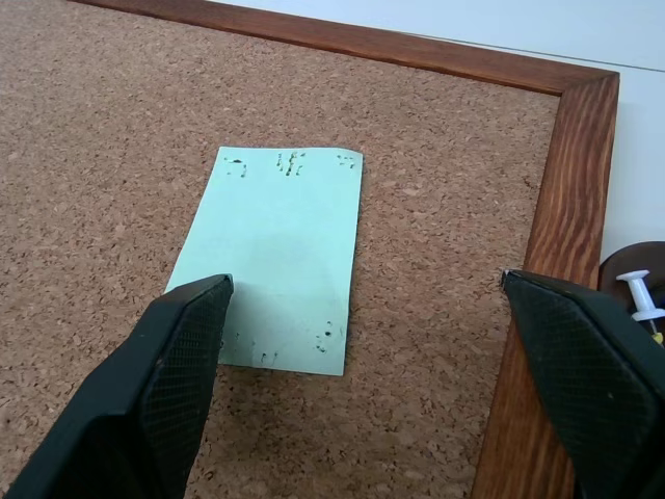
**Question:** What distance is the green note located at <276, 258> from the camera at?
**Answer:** 11.4 centimeters

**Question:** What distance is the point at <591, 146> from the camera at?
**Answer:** 12.7 centimeters

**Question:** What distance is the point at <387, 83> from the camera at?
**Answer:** 15.3 centimeters

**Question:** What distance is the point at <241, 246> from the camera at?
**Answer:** 11.7 centimeters

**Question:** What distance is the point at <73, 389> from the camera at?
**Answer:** 9.9 centimeters

